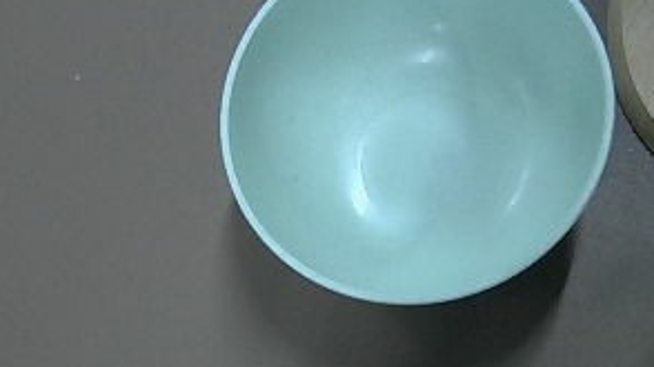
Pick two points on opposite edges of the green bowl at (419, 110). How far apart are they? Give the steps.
Actual size ≈ 13.3 cm
Edge pixels: (225, 163), (609, 67)
Size in the image = √((609 - 225)² + (163 - 67)²) = 396 px
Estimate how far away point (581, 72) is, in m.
0.349
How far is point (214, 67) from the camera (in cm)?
42.3
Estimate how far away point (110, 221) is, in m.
0.418
